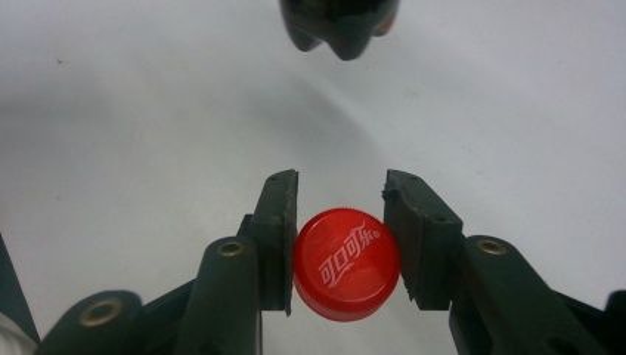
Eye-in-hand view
<question>Is the cap at (347, 272)'s width under 40 mm?</question>
<answer>Yes</answer>
